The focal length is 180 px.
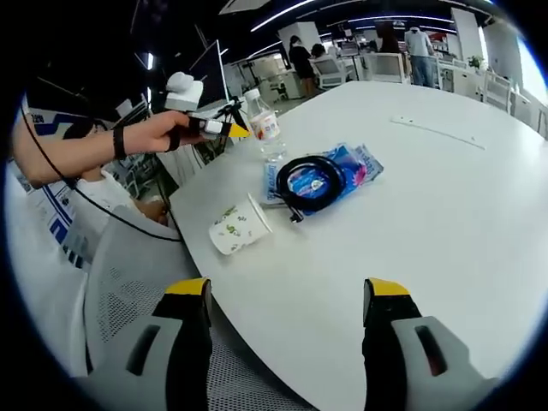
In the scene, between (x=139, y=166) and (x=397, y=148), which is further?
(x=139, y=166)

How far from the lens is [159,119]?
0.786 feet

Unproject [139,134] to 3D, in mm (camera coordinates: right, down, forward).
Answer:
(-243, -112, 222)

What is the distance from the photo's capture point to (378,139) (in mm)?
360

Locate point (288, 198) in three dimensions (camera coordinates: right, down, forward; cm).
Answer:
(1.0, -0.3, 25.4)

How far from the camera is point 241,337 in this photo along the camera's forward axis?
6.59 inches

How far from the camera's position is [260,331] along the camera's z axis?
16.8 centimetres

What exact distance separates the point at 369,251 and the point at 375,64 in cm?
225.0

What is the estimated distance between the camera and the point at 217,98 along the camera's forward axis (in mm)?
549

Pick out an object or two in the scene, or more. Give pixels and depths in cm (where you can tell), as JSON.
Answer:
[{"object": "white bench", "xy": [445, 197]}, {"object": "printed paper cup", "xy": [239, 225], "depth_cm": 23.6}]

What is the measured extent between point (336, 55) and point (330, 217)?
12.097ft

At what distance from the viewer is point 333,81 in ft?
7.66

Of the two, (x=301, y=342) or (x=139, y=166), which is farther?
(x=139, y=166)

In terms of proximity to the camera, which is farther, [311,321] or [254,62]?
[254,62]

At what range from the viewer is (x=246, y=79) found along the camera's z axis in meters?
4.23

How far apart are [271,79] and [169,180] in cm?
352.7

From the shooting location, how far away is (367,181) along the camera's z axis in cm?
27.0

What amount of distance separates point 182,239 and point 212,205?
104 millimetres
